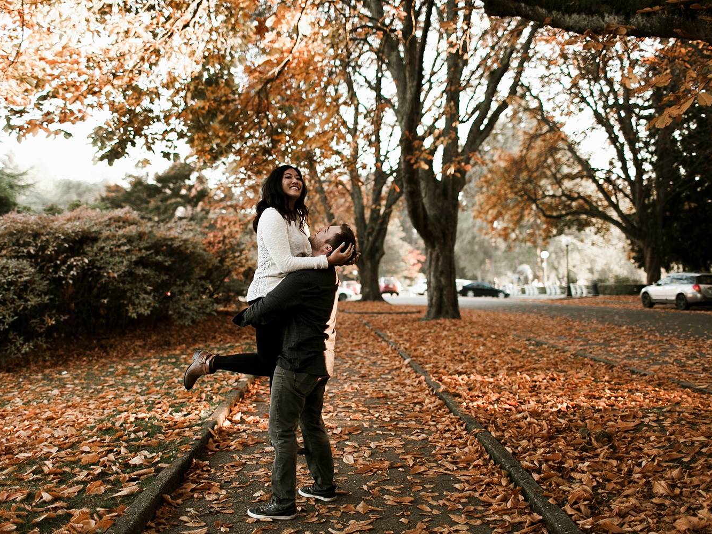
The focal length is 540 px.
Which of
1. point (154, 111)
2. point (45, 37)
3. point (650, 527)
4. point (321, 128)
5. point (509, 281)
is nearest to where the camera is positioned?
point (650, 527)

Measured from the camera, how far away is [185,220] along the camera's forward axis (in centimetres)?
1470

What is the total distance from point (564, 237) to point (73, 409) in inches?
2038

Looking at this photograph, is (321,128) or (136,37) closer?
(136,37)

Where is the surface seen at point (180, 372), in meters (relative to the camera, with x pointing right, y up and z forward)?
(-2.86, -1.72, 8.76)

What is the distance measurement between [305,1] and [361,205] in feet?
61.3

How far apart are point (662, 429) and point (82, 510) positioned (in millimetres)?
4895

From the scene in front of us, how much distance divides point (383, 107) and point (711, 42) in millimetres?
6959

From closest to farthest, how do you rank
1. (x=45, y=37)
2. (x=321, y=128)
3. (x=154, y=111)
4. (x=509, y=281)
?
(x=45, y=37)
(x=154, y=111)
(x=321, y=128)
(x=509, y=281)

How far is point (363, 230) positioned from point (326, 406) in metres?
20.3

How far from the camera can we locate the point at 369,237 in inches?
1042

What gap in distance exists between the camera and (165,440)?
498 centimetres

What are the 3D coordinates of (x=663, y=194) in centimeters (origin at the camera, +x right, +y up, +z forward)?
(1485, 350, 2678)

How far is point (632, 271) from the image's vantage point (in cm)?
5031

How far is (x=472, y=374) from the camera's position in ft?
26.5

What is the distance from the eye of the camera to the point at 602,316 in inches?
774

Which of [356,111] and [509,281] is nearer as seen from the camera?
[356,111]

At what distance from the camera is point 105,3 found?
7.85 metres

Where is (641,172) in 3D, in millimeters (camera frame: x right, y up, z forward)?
(13643, 4514, 26455)

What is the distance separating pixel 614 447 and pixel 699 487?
979mm

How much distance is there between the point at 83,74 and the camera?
835 cm

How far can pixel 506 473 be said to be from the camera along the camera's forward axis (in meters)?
4.25

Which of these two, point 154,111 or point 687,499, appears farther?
point 154,111
